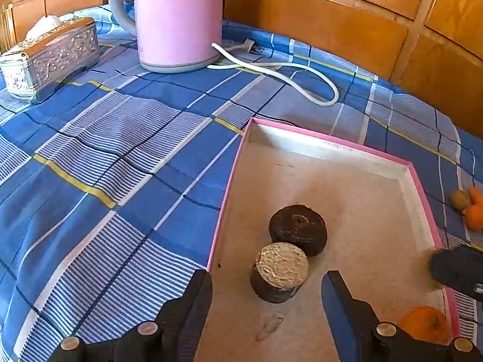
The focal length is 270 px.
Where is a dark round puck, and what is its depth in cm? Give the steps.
Position in the image: (298, 226)
Edges: (272, 216), (326, 239)
Span in the image = √((326 - 272)² + (239 - 216)²) = 59 px
Real span ≈ 4.4 cm
Depth = focal length · real span / span in the image = 270 · 4.4 / 59 = 20.1 cm
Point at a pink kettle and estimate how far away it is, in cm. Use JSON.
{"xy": [175, 25], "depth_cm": 31.7}
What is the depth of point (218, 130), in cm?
28.9
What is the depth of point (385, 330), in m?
0.074
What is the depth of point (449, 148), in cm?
36.5
